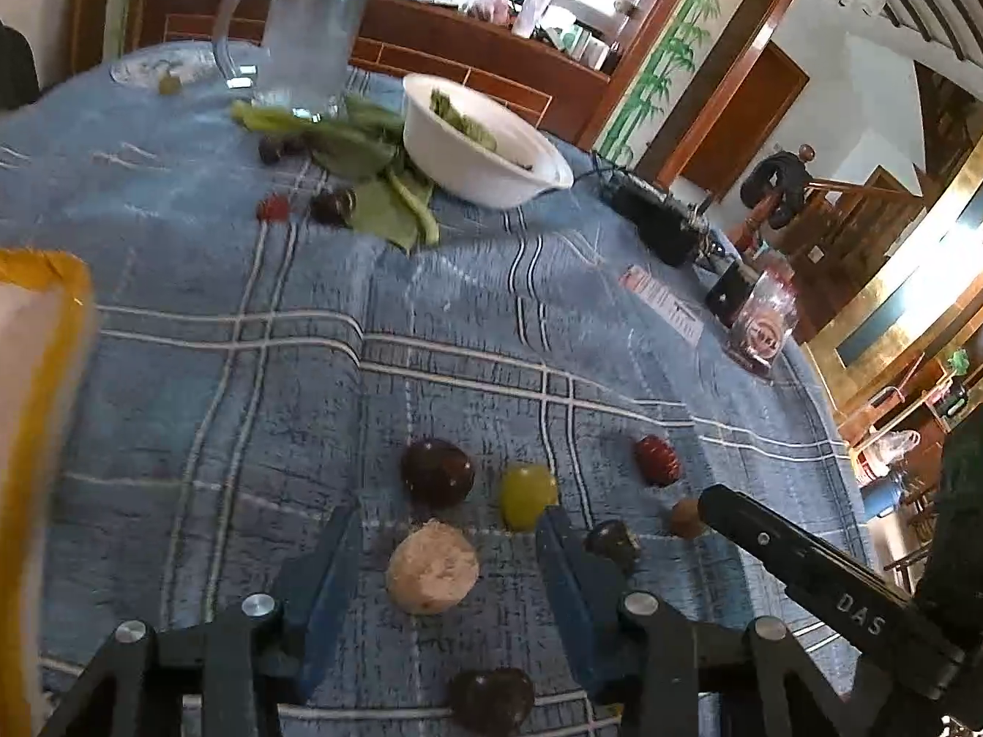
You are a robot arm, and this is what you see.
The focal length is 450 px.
hey, in this photo is the dark plum near column 435, row 473 on the left or right side of the red date near column 659, row 459?
Left
Which way across the photo must the red date near column 659, row 459 be dragged so that it reaches the pale beige fruit near column 433, row 569? Answer right or left.
Left
Please say whether the dark plum near column 435, row 473 is too wide for gripper fingers that open to 1.6 inches. Return a boolean.
False
Does the red date near column 659, row 459 have to move farther from or closer to the camera to get to the pale beige fruit near column 433, row 569?
Closer
Along the camera's axes, how far is it from the green grape near column 528, row 495 to the dark plum near column 435, row 473 in each of left/right, up/down and forward/back?
1.4 inches left, 0.4 inches up and 0.4 inches back
